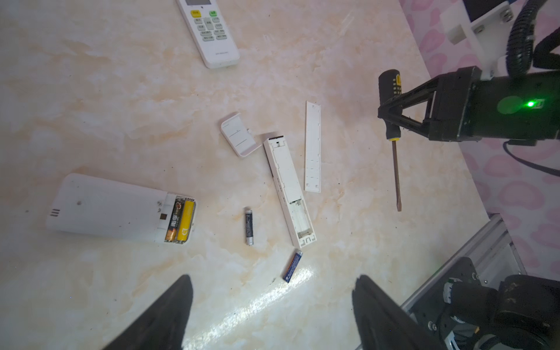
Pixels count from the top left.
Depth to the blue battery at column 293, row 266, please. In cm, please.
It's roughly 27.1 cm from the lens.
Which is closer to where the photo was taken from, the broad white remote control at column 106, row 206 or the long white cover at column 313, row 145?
Pretty sure it's the broad white remote control.
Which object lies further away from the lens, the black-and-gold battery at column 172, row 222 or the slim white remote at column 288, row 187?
The slim white remote is the more distant one.
